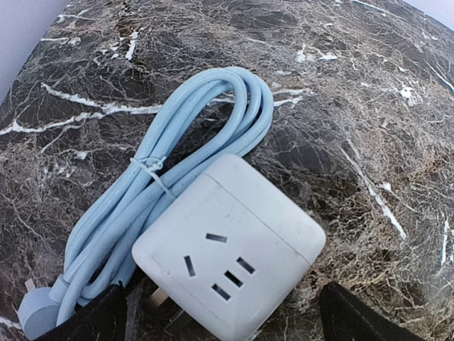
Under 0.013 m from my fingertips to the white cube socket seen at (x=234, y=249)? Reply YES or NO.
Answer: NO
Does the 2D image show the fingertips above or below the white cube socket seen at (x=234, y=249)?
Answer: below
